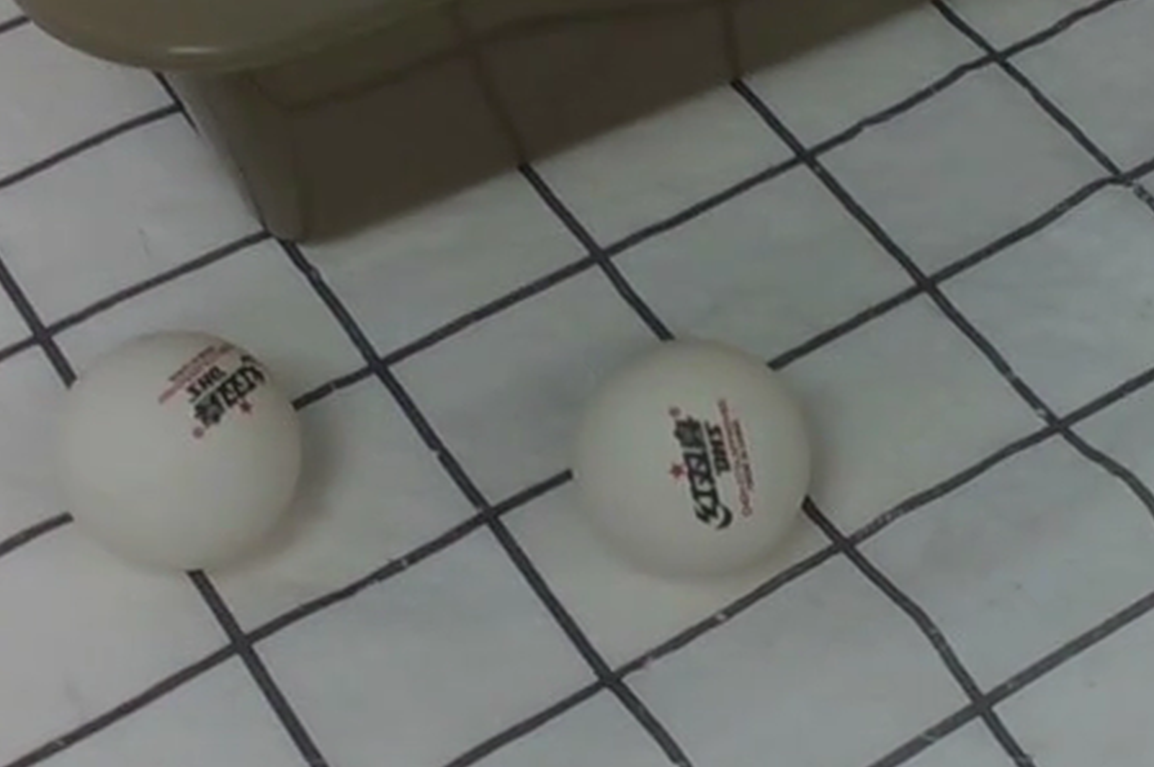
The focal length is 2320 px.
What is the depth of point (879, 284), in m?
0.440
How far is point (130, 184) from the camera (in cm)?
45.2
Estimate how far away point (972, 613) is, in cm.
39.6
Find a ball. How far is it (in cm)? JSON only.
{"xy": [184, 431], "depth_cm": 37.4}
